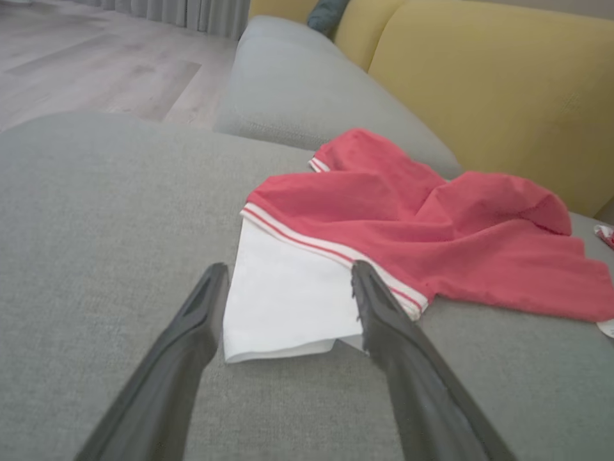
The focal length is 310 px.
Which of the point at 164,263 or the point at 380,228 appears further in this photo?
the point at 380,228

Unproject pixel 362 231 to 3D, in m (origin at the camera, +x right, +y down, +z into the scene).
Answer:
(0.046, 0.001, 0.264)

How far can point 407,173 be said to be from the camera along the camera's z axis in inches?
14.11

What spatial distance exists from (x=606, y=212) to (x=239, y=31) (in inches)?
137.05

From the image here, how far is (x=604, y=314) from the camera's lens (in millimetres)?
296

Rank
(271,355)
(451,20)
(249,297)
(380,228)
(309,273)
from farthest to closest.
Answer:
1. (451,20)
2. (380,228)
3. (309,273)
4. (249,297)
5. (271,355)

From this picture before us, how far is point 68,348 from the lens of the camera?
0.155 m

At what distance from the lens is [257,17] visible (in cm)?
220.1

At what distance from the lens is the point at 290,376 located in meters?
0.179

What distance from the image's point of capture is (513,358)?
0.234 metres

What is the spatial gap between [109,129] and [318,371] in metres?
0.357

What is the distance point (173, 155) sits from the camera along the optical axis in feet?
1.096

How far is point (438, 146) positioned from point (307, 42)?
108.3cm

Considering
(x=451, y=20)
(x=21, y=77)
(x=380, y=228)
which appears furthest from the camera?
(x=21, y=77)

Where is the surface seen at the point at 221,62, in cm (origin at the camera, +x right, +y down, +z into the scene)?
(-64.3, -126.7, 235.3)

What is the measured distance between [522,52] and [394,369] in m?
0.876

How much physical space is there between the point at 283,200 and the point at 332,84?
0.699 meters

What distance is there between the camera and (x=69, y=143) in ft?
1.015

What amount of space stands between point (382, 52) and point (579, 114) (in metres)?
1.018

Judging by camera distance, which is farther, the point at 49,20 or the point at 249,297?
the point at 49,20

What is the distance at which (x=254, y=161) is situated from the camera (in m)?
0.371

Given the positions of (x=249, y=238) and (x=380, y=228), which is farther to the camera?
(x=380, y=228)

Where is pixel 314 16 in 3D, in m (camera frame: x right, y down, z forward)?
(0.053, -1.456, 2.161)
